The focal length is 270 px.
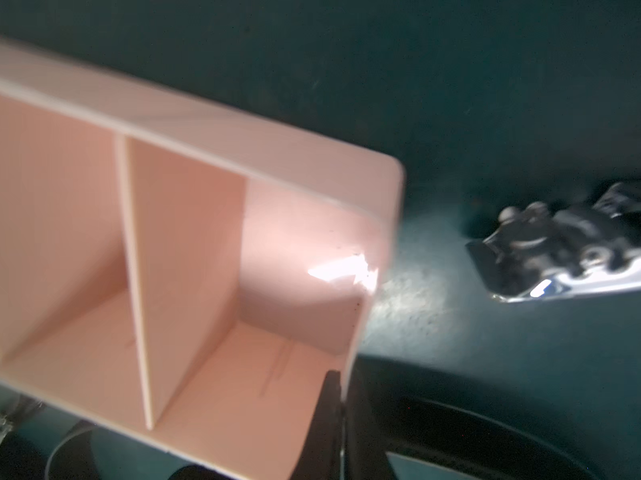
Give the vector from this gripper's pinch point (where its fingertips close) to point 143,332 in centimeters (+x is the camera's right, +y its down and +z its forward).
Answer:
(-7.0, -1.8, 0.6)

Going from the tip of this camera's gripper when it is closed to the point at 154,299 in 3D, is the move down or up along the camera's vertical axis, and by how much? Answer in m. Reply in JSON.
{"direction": "up", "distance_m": 0.029}

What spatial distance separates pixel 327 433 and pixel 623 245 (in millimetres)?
106

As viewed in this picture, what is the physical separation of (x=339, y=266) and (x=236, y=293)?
67mm

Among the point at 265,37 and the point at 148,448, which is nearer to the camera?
the point at 265,37

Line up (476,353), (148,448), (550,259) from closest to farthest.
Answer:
1. (550,259)
2. (476,353)
3. (148,448)

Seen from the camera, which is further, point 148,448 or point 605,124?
point 148,448

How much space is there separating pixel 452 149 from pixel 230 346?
15.3 cm

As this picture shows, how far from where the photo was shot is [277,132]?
0.385 feet

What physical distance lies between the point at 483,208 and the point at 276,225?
0.337 ft

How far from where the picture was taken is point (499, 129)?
0.109 meters

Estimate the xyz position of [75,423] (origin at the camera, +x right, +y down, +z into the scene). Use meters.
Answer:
(-0.242, 0.170, 0.282)

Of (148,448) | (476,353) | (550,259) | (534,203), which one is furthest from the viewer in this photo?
(148,448)

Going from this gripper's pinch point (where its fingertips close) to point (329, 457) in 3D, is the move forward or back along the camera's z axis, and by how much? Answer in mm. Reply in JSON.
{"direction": "back", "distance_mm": 31}

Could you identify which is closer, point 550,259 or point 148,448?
point 550,259

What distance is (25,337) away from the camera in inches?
5.09

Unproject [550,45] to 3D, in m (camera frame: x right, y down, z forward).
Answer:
(0.086, -0.068, 0.095)

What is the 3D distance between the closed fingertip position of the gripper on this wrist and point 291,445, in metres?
0.051

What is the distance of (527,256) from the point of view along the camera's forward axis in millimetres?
95

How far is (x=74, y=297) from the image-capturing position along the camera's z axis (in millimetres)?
145

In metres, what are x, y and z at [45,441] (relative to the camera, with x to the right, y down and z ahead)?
(-0.297, 0.203, 0.310)

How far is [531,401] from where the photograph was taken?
0.479 ft

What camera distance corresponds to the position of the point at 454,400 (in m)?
0.159

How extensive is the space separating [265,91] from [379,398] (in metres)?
0.179

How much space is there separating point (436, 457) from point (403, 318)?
0.066m

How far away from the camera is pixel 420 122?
0.380 ft

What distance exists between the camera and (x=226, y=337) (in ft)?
0.542
